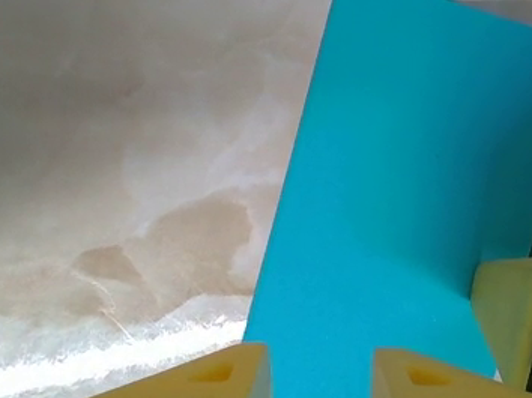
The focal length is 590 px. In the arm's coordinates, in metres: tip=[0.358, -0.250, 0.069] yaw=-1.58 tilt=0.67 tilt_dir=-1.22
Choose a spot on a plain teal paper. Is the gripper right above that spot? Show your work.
Plain teal paper: pixel (429, 129)
Where the gripper would land: (183, 261)
Offset right in the image: about 0.075 m
Offset up in the image: about 0.024 m
Image right, in the arm's axes = (cos(yaw), sin(yaw)) = (cos(-1.58), sin(-1.58)) = (-0.009, -1.000)
Image up, in the arm's axes = (-sin(yaw), cos(yaw)) = (1.000, -0.009)
Move = offset right * image right + offset up * image up = 0.075 * (-0.009, -1.000) + 0.024 * (1.000, -0.009) = (0.023, -0.075) m
New position = tip + move = (0.358, -0.250) + (0.023, -0.075) = (0.381, -0.325) m
Distance to move = sqrt(0.023^2 + (-0.075)^2) = 0.078 m
Lined up (within 0.02 m)? 0.078 >= 0.02, so no
